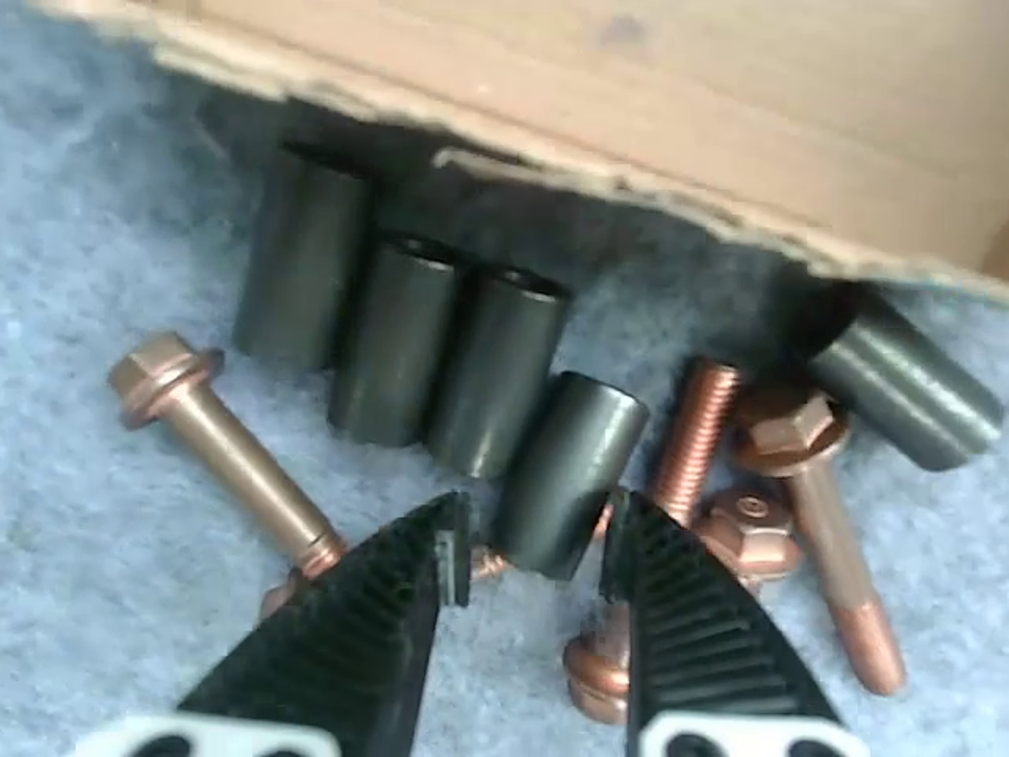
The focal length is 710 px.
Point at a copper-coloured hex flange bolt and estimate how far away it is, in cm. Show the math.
Location: (163, 379)
Edges: (130, 354), (322, 513)
Size in pixels = sqrt((322 - 130)**2 + (513 - 354)**2) = 249 px
True size ~ 4.3 cm
Distance from the camera = focal length * true size / size in pixels = 710 * 4.3 / 249 = 12.3 cm
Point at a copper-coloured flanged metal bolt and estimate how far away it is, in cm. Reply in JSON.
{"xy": [744, 529], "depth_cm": 12.7}
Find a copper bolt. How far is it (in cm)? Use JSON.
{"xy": [713, 385], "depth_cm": 12.7}
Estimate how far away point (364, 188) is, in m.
0.11
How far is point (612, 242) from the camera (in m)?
0.13
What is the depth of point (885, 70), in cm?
11.5
